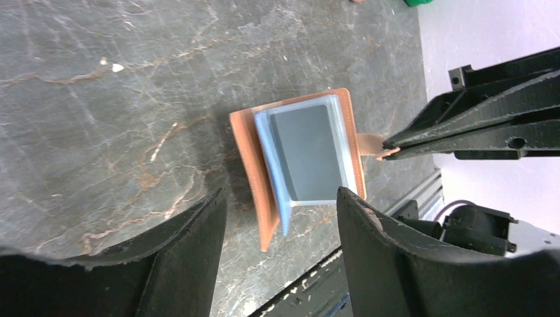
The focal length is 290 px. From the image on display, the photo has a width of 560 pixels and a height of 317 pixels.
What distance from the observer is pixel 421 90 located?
608 mm

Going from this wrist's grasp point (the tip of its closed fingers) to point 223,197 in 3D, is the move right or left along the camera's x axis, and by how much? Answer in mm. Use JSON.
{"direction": "left", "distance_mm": 28}

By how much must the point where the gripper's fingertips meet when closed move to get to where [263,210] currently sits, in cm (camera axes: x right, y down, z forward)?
(-1.3, 1.8, 5.5)

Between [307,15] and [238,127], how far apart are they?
0.199 metres

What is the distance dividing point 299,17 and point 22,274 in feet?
1.072

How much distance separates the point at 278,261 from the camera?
0.897 feet

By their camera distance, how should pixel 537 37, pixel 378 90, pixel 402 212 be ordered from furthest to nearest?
1. pixel 537 37
2. pixel 402 212
3. pixel 378 90

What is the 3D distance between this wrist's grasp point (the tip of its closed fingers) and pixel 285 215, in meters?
0.075

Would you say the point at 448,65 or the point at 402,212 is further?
the point at 448,65

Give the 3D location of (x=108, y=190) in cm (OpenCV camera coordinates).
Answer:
(-10.6, 1.9, 17.1)

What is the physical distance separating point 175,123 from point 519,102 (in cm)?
22.8

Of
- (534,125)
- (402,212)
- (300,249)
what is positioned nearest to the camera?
(534,125)

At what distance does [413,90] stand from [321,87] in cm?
32.2

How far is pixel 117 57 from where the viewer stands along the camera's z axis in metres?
0.177

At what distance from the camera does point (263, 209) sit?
0.671ft

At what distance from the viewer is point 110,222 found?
0.171 metres

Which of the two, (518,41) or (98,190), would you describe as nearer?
(98,190)

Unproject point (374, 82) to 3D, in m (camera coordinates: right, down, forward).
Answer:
(0.138, -0.118, 0.439)

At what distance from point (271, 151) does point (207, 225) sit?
3.95 inches

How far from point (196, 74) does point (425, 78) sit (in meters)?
0.574

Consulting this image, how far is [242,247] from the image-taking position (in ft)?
0.797

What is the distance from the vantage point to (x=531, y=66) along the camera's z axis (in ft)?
0.621

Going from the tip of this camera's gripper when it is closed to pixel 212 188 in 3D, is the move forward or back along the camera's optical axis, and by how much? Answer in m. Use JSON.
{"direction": "forward", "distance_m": 0.075}

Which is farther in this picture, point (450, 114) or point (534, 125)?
point (450, 114)

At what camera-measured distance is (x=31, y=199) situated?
0.145 metres

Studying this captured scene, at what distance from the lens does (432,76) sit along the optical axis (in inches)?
25.79

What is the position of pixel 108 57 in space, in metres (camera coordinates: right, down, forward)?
(-0.108, -0.062, 0.174)
